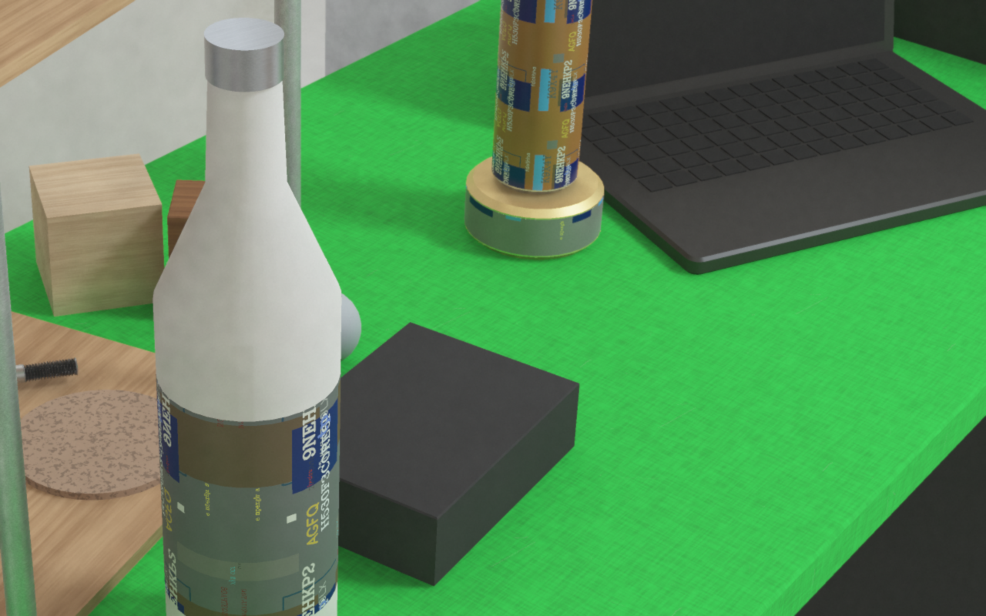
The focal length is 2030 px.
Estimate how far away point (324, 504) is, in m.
0.85
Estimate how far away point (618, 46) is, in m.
1.38
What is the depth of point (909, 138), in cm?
137.4
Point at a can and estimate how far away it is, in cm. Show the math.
Pixel: (533, 215)
Opposite edges: (464, 205), (601, 213)
Apparent size = sqrt((601 - 464)**2 + (213 - 205)**2) = 137 px
Real size ~ 8.4 cm
Distance from the camera = focal length * real size / apparent size = 2030 * 8.4 / 137 = 124.5 cm
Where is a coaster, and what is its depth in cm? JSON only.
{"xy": [92, 445], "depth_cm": 102.6}
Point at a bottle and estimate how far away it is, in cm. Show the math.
Pixel: (248, 363)
Opposite edges: (153, 316), (340, 316)
Apparent size = 340 - 153 = 187 px
Real size ~ 7.4 cm
Distance from the camera = focal length * real size / apparent size = 2030 * 7.4 / 187 = 80.3 cm
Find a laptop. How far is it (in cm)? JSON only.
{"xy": [769, 126], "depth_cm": 137.6}
